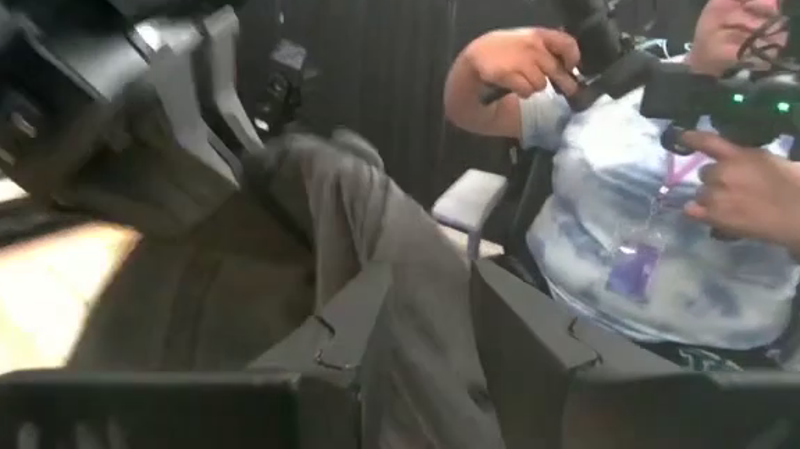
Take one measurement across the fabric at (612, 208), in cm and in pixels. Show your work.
Actual size ≈ 48.4 cm
Edge pixels: (522, 107), (738, 348)
Size in the image = sqrt((738 - 522)^2 + (348 - 107)^2) = 324 px
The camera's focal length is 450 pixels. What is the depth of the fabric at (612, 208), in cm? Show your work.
Distance from the camera = focal length * actual size / size in the image = 450 * 48.4 / 324 = 67.2 cm
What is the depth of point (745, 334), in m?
0.65
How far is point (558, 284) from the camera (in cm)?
75.9
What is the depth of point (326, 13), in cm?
224.7
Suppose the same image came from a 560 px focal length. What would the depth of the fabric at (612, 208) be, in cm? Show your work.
Distance from the camera = focal length * actual size / size in the image = 560 * 48.4 / 324 = 83.7 cm
